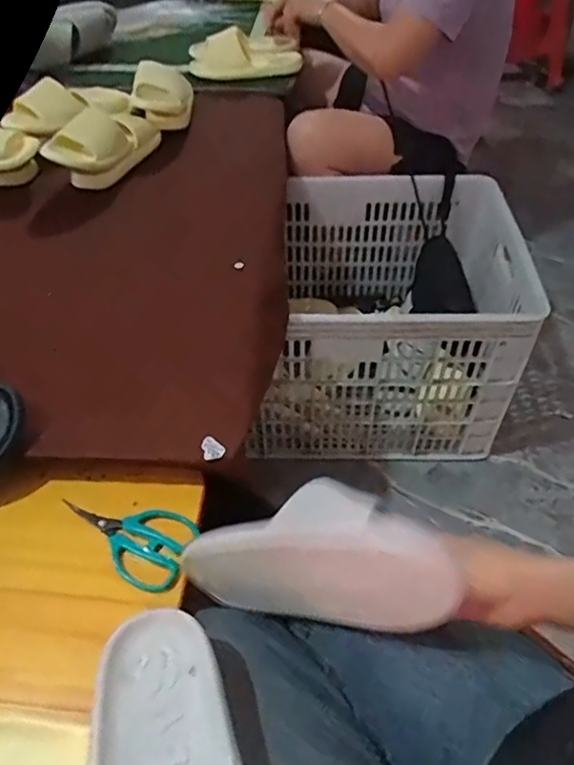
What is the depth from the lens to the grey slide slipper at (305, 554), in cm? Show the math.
Edge pixels: (182, 552), (462, 598)
Physical size parallel to the image plane: about 24.9 cm
Apparent size = sqrt((462 - 182)^2 + (598 - 552)^2) = 284 px
Focal length: about 590 px
Depth = focal length * physical size / apparent size = 590 * 24.9 / 284 = 51.7 cm
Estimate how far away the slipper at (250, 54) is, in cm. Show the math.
Edge pixels: (189, 53), (300, 54)
Physical size parallel to the image plane: about 25.1 cm
Apparent size = sqrt((300 - 189)^2 + (54 - 53)^2) = 111 px
Depth = focal length * physical size / apparent size = 590 * 25.1 / 111 = 133.4 cm
